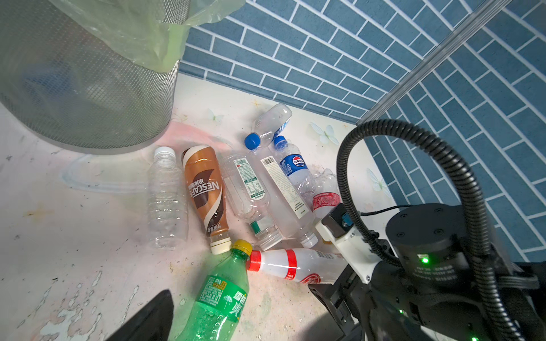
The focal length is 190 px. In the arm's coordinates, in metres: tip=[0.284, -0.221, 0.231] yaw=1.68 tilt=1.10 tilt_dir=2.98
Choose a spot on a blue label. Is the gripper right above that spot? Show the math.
Blue label: at (293, 162)
Going straight down, the gripper lands at: (194, 310)
Gap right in the image ~ 0.156 m
Gap up in the image ~ 0.255 m
Image right, in the arm's axes = (cos(yaw), sin(yaw)) = (cos(1.68), sin(1.68)) = (-0.109, 0.994)
Image up, in the arm's axes = (-sin(yaw), cos(yaw)) = (-0.994, -0.109)
Move = gap right * image right + gap up * image up = 0.156 * (-0.109, 0.994) + 0.255 * (-0.994, -0.109) = (-0.270, 0.127) m
Goal = tip + move = (0.284, -0.221) + (-0.270, 0.127) = (0.014, -0.094) m
Distance to move = sqrt((-0.270)**2 + 0.127**2) = 0.298 m
Lined up (within 0.02 m)? 0.298 >= 0.02, so no
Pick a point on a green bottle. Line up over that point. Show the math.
Green bottle: at (215, 315)
Going straight down, the gripper lands at: (194, 310)
Gap right in the image ~ 0.023 m
Gap up in the image ~ -0.005 m
Image right, in the arm's axes = (cos(yaw), sin(yaw)) = (cos(1.68), sin(1.68)) = (-0.109, 0.994)
Image up, in the arm's axes = (-sin(yaw), cos(yaw)) = (-0.994, -0.109)
Move = gap right * image right + gap up * image up = 0.023 * (-0.109, 0.994) + (-0.005) * (-0.994, -0.109) = (0.002, 0.023) m
Goal = tip + move = (0.284, -0.221) + (0.002, 0.023) = (0.286, -0.198) m
Distance to move = sqrt(0.002**2 + 0.023**2) = 0.023 m
Lined up to begin with (within 0.02 m)? 0.023 >= 0.02, so no
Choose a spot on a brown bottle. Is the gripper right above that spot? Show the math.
Brown bottle: at (200, 161)
Going straight down, the gripper lands at: (194, 310)
Gap right in the image ~ -0.030 m, after correcting for the viewing angle (in raw pixels, the point is right of the landing spot)
Gap up in the image ~ 0.187 m
Image right, in the arm's axes = (cos(yaw), sin(yaw)) = (cos(1.68), sin(1.68)) = (-0.109, 0.994)
Image up, in the arm's axes = (-sin(yaw), cos(yaw)) = (-0.994, -0.109)
Move = gap right * image right + gap up * image up = -0.030 * (-0.109, 0.994) + 0.187 * (-0.994, -0.109) = (-0.183, -0.050) m
Goal = tip + move = (0.284, -0.221) + (-0.183, -0.050) = (0.101, -0.271) m
Distance to move = sqrt((-0.183)**2 + (-0.050)**2) = 0.190 m
Lined up (within 0.02 m)? 0.190 >= 0.02, so no
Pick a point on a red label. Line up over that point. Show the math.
Red label: at (293, 262)
Going straight down, the gripper lands at: (194, 310)
Gap right in the image ~ 0.133 m
Gap up in the image ~ 0.059 m
Image right, in the arm's axes = (cos(yaw), sin(yaw)) = (cos(1.68), sin(1.68)) = (-0.109, 0.994)
Image up, in the arm's axes = (-sin(yaw), cos(yaw)) = (-0.994, -0.109)
Move = gap right * image right + gap up * image up = 0.133 * (-0.109, 0.994) + 0.059 * (-0.994, -0.109) = (-0.073, 0.126) m
Goal = tip + move = (0.284, -0.221) + (-0.073, 0.126) = (0.211, -0.095) m
Distance to move = sqrt((-0.073)**2 + 0.126**2) = 0.146 m
Lined up to begin with (within 0.02 m)? 0.146 >= 0.02, so no
